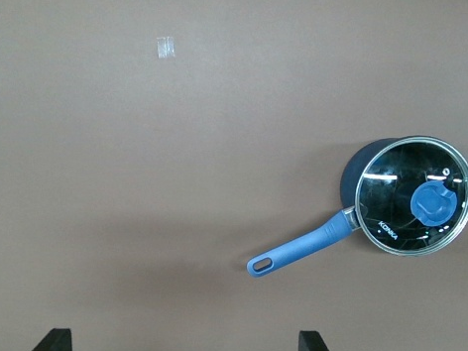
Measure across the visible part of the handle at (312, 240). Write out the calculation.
True size ≈ 17.3 cm
Edges: (250, 274), (355, 217)
Apparent size = √((355 - 250)² + (274 - 217)²) = 119 px
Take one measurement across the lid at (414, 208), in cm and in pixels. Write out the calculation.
True size ≈ 16.9 cm
Edges: (414, 137), (414, 254)
Apparent size = 254 - 137 = 117 px
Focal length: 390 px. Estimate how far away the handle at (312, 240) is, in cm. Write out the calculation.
Distance from the camera = focal length · true size / apparent size = 390 · 17.3 / 119 = 56.7 cm
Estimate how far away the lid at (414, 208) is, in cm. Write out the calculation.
Distance from the camera = focal length · true size / apparent size = 390 · 16.9 / 117 = 56.3 cm
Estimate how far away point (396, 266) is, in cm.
64.2
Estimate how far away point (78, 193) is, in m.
0.613
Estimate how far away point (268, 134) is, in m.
0.603
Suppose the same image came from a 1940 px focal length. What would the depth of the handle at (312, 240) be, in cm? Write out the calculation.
Distance from the camera = focal length · true size / apparent size = 1940 · 17.3 / 119 = 282.0 cm
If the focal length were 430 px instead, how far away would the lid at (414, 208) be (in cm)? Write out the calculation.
Distance from the camera = focal length · true size / apparent size = 430 · 16.9 / 117 = 62.1 cm
